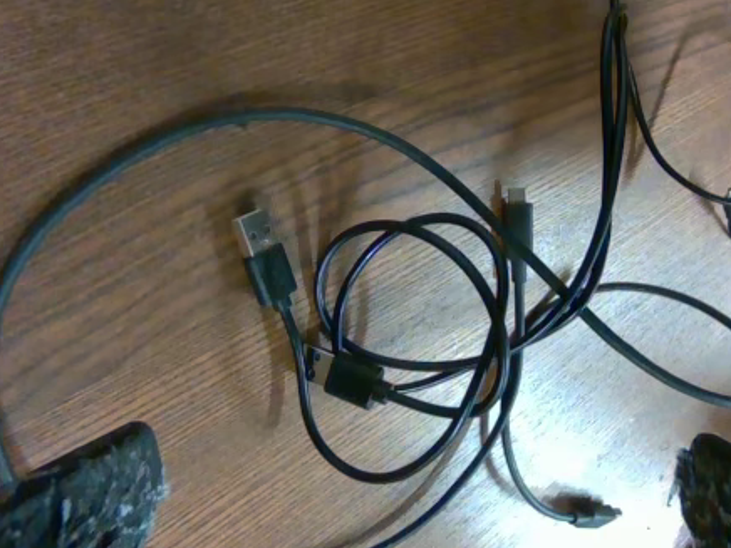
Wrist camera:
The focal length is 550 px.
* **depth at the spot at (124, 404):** 17.1 cm
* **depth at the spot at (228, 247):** 17.8 cm
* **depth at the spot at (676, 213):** 28.6 cm
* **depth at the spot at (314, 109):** 18.3 cm
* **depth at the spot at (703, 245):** 30.4 cm
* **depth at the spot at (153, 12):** 15.7 cm
